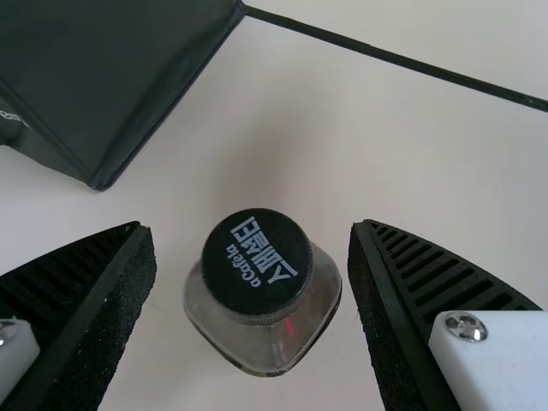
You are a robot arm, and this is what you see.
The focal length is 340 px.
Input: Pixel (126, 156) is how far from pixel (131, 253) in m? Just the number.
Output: 0.237
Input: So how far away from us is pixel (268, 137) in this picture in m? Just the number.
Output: 0.329
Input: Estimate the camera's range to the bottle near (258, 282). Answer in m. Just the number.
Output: 0.108
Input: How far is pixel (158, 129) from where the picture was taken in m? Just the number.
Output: 0.334
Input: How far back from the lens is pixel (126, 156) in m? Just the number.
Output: 0.311
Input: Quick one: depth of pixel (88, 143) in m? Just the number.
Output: 0.276
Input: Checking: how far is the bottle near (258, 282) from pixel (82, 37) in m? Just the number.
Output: 0.223
